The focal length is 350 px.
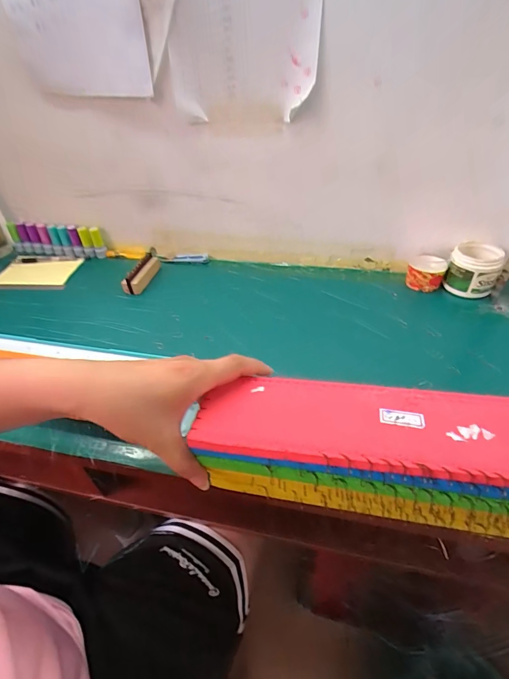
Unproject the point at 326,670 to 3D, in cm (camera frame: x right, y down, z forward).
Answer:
(16.0, 73.2, 78.3)

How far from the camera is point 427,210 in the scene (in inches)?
24.44

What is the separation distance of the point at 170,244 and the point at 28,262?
0.983 ft

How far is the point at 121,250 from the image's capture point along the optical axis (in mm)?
729

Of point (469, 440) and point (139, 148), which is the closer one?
point (469, 440)

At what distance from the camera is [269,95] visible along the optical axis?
1.675 feet

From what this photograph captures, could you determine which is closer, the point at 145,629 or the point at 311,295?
the point at 145,629

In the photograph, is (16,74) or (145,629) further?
(16,74)

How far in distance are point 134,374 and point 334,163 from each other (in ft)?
1.57

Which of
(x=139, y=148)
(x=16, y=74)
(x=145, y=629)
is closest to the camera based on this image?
(x=145, y=629)

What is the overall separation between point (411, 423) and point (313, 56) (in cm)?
50.8

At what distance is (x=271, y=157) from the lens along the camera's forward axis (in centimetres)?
57.6

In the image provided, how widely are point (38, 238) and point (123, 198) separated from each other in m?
0.22

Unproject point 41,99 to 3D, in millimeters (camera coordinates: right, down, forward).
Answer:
(-323, -362, 535)

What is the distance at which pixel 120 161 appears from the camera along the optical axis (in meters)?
0.62

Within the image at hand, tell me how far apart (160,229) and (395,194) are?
43.9 centimetres

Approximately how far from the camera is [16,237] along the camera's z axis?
0.76 m

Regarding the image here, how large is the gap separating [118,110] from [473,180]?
581mm

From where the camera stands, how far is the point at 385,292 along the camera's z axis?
59.3 cm

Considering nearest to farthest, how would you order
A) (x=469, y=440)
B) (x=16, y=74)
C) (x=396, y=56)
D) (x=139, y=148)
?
(x=469, y=440)
(x=396, y=56)
(x=16, y=74)
(x=139, y=148)

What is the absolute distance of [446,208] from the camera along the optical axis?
613 mm

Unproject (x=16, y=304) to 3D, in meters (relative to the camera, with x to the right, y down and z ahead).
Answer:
(-0.413, -0.060, 0.615)

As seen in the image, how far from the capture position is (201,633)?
411mm
